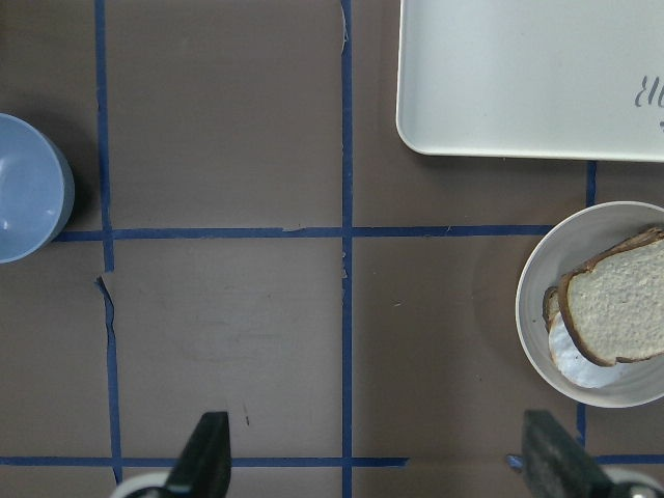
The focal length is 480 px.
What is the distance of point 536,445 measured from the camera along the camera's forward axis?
0.135 m

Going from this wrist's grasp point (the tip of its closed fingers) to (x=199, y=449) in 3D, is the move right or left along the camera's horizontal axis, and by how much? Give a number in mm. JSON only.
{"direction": "left", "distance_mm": 47}

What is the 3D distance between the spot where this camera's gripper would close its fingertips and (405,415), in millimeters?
356

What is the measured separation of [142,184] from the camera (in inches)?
18.83

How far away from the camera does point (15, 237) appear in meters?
0.467

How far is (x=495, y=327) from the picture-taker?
0.486 meters

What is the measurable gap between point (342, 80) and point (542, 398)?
1.240 ft

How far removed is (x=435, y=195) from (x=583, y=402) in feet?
0.811

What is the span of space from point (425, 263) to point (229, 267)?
0.197 m

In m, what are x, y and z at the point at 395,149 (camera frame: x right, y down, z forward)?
(0.060, -0.099, 0.472)

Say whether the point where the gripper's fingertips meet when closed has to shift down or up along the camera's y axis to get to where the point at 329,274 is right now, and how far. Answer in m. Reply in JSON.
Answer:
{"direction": "up", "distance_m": 0.034}

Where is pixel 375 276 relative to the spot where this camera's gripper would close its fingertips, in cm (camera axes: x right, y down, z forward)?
(2.8, -3.2, 32.2)

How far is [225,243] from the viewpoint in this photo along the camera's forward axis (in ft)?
1.580

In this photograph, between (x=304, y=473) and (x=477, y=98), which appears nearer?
(x=477, y=98)

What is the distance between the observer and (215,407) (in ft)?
1.623

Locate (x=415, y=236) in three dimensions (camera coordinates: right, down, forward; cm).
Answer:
(8.0, -1.5, 47.9)

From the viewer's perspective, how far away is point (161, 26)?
0.466 m

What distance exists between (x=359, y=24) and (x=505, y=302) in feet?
1.013

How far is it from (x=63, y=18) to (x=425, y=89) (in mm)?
359

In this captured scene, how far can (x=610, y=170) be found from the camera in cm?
47.3

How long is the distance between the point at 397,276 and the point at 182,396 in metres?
0.253

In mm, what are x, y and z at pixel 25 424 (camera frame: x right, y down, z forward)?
(-322, 181, 498)

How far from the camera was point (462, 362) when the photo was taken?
19.23 inches
